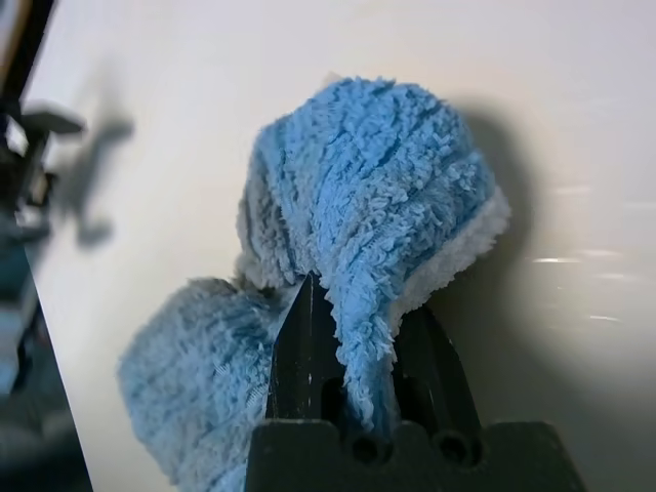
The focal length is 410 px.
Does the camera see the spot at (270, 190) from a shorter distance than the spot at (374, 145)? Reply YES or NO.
NO

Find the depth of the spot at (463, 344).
~11.4 centimeters

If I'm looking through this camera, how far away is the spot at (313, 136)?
~10.8 centimeters

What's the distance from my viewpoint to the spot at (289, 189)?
~11.3 centimeters

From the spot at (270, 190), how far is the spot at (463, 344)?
~7.2 centimeters

